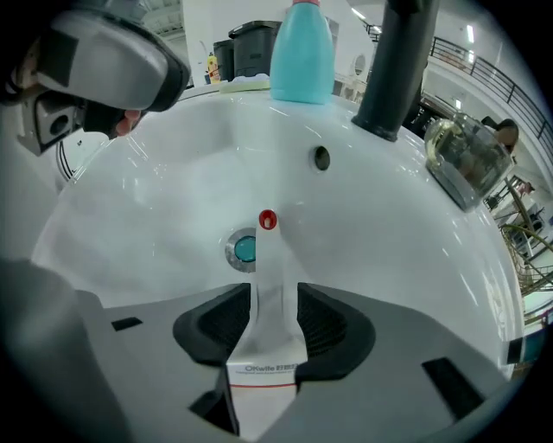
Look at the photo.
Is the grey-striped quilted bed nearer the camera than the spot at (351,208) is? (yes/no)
not in view
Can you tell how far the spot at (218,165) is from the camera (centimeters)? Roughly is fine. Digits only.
23
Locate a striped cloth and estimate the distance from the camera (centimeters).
striped cloth not visible
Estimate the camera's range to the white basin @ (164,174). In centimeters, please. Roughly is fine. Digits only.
21
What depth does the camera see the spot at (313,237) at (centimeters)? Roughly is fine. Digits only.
12
